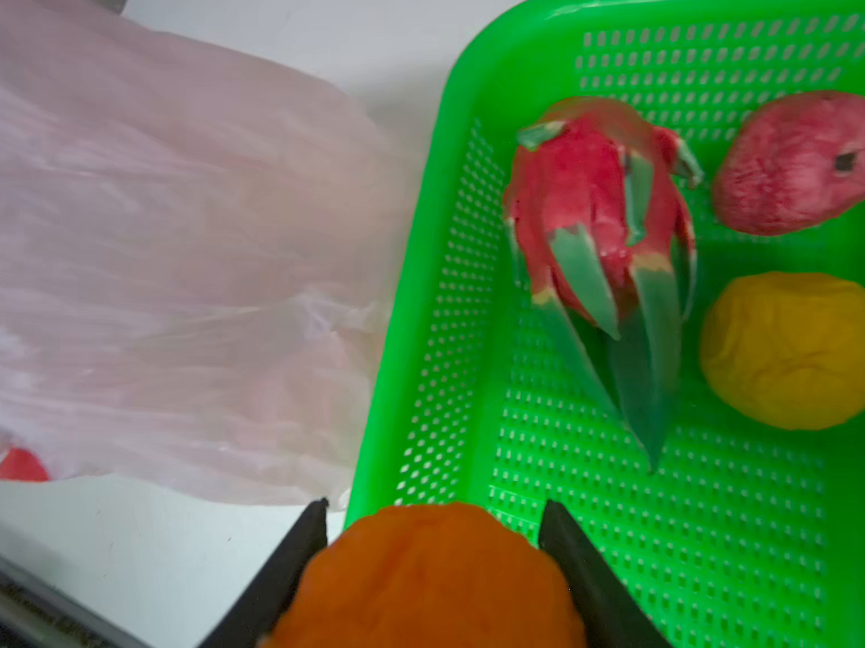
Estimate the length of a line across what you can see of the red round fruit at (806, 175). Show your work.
Real size ≈ 6.2 cm
Edge pixels: (783, 97), (821, 223)
Apparent size = √((821 - 783)² + (223 - 97)²) = 132 px
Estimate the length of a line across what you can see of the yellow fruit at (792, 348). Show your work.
Real size ≈ 6.6 cm
Edge pixels: (790, 429), (794, 273)
Apparent size = √((794 - 790)² + (429 - 273)²) = 156 px
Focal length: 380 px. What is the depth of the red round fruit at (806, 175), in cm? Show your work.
Distance from the camera = focal length · real size / apparent size = 380 · 6.2 / 132 = 17.8 cm
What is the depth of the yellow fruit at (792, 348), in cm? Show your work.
Distance from the camera = focal length · real size / apparent size = 380 · 6.6 / 156 = 16.1 cm
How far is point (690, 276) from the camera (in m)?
0.197
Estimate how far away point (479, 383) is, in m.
0.250
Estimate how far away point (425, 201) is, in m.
0.199
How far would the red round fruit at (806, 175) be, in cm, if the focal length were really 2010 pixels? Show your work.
Distance from the camera = focal length · real size / apparent size = 2010 · 6.2 / 132 = 94.4 cm
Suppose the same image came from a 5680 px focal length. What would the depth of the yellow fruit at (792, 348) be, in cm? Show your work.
Distance from the camera = focal length · real size / apparent size = 5680 · 6.6 / 156 = 240.3 cm
